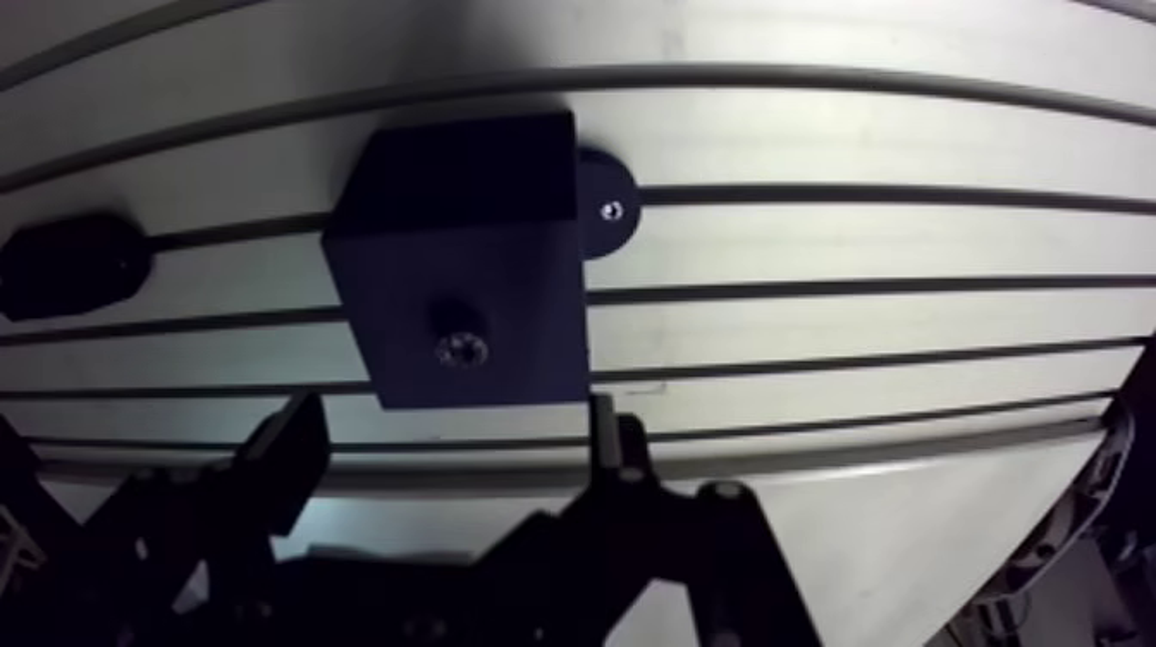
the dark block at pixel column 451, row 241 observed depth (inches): 7.1
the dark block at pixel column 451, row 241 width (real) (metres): 0.073
